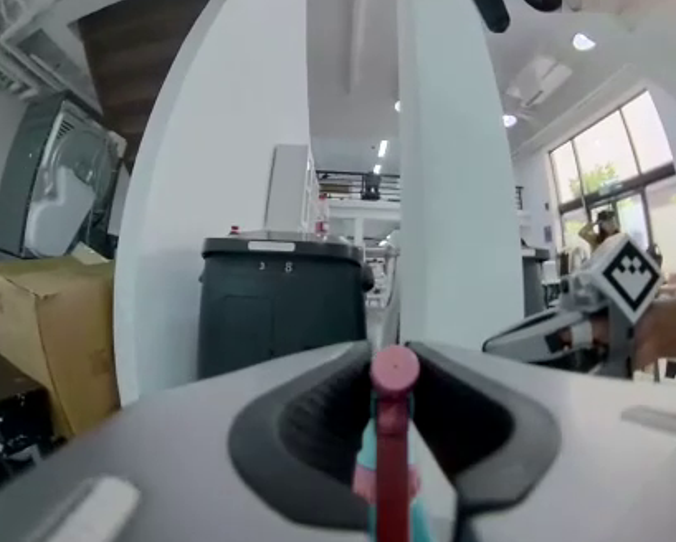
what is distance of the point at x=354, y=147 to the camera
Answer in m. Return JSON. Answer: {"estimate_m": 6.48}
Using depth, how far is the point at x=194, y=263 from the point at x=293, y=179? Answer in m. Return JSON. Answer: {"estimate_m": 1.11}
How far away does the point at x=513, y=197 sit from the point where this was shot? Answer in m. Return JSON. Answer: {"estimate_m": 0.42}
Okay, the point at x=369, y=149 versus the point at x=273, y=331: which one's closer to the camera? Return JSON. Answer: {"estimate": "point at x=273, y=331"}
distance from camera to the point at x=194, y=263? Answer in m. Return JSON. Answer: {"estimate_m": 1.00}
